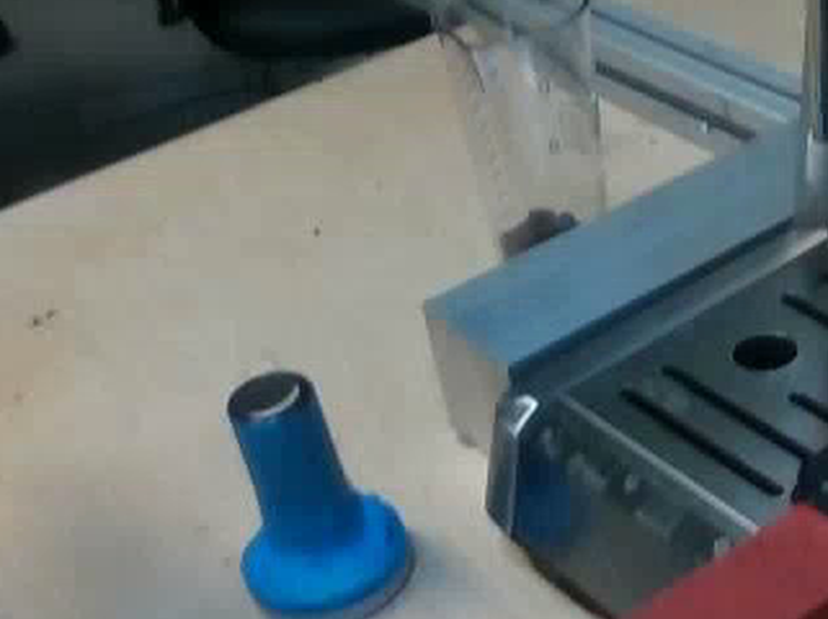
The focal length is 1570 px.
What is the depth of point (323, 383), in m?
0.568
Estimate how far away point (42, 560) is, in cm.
51.0
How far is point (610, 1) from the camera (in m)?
0.727
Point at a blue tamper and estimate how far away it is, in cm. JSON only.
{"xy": [328, 560], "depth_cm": 46.5}
